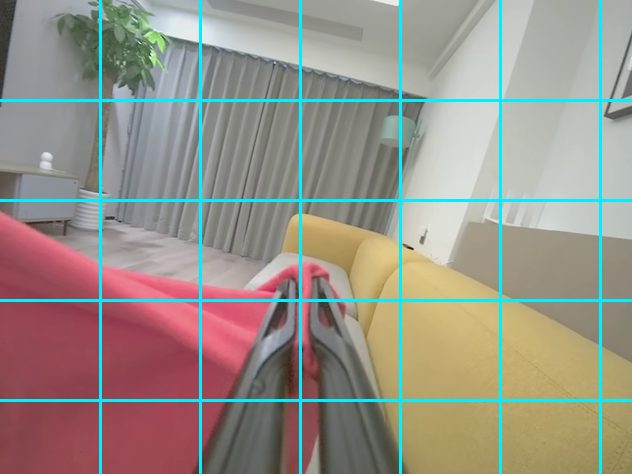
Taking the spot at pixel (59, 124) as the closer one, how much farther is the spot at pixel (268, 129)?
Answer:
roughly 0.85 m
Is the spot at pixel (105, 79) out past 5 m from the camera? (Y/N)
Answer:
N
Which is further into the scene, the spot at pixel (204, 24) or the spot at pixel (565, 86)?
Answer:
the spot at pixel (204, 24)
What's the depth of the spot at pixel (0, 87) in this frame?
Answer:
roughly 2.00 m
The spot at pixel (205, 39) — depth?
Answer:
roughly 3.37 m
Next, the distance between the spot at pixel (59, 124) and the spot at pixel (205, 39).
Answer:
roughly 1.65 m
